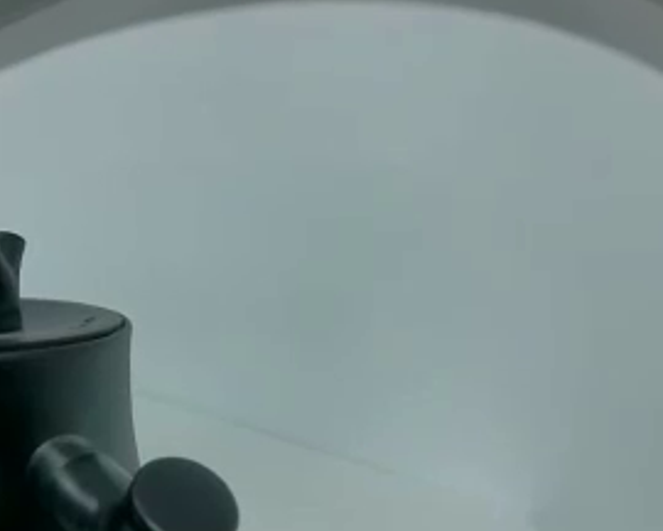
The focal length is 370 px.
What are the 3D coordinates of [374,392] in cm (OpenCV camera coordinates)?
(5.8, 14.8, 45.4)

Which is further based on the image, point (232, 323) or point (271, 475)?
point (232, 323)

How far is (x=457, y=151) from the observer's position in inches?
18.11

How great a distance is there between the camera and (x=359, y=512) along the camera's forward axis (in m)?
0.332

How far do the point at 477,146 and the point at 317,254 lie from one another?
0.722ft

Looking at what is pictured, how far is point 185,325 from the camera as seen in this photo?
48.2 centimetres

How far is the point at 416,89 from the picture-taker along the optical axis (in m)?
0.468

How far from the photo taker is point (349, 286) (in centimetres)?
46.4

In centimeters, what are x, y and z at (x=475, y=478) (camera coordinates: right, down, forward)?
(19.6, 24.3, 43.3)

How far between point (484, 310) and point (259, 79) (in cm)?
38.2

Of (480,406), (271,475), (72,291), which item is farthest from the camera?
(72,291)

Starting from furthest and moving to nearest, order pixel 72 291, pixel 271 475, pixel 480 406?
pixel 72 291
pixel 480 406
pixel 271 475

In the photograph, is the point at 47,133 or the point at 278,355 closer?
the point at 278,355

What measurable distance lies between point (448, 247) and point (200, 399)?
1.212 feet

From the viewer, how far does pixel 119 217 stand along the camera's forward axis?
0.501 metres

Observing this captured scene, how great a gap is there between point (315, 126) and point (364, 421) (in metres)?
0.360

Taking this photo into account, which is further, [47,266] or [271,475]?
[47,266]

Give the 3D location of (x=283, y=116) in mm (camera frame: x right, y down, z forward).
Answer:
(-50, -185, 483)

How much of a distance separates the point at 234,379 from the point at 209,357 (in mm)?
46

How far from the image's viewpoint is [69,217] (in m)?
0.511

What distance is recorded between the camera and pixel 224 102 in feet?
1.613

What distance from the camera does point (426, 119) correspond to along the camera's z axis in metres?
0.465

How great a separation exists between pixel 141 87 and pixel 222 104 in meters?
0.136
